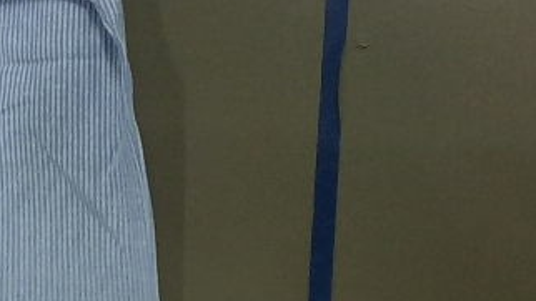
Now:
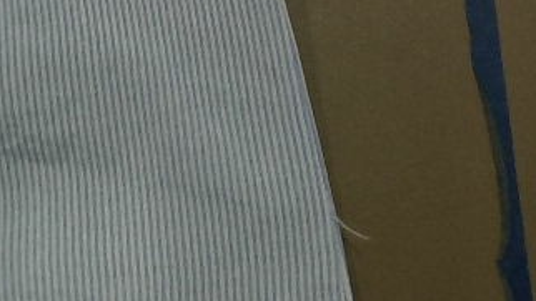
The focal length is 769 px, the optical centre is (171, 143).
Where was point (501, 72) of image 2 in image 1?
out of view
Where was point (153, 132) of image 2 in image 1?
out of view
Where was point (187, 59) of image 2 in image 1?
out of view
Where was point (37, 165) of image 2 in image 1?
out of view
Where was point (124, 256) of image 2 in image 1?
out of view
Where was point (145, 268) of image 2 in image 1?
out of view
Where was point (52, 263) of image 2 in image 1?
out of view
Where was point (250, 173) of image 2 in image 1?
out of view
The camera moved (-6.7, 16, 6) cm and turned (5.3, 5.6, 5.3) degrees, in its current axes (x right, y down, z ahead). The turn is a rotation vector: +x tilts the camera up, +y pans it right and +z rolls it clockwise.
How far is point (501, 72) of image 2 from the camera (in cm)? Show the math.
Match in image 1: out of view, so can't triangulate
Estimated depth ≈ 25.7 cm
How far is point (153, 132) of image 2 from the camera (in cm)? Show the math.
Match in image 1: out of view, so can't triangulate
Estimated depth ≈ 26.1 cm
